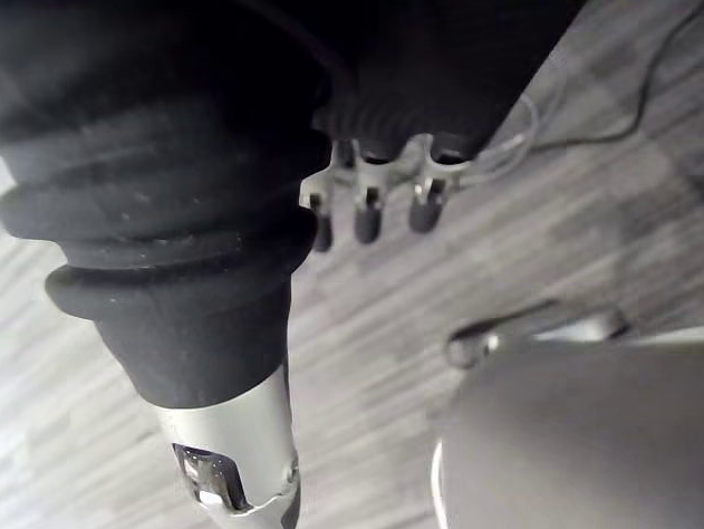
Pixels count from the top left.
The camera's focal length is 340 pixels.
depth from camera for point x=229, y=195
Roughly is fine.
5 centimeters
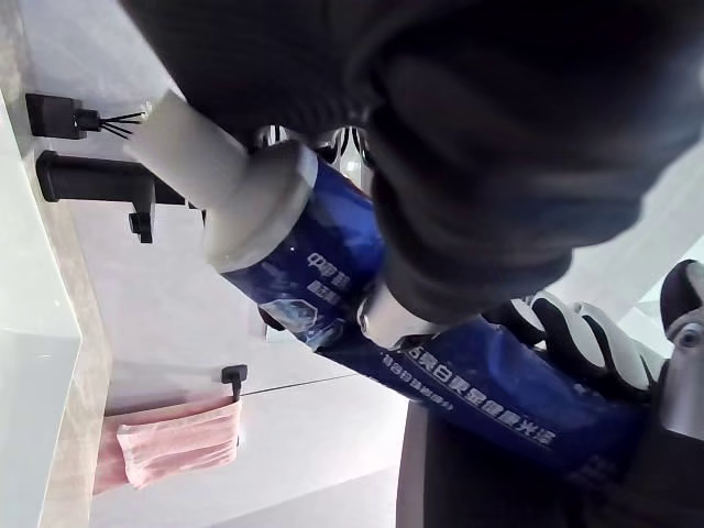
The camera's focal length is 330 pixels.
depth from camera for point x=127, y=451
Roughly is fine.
76 centimeters
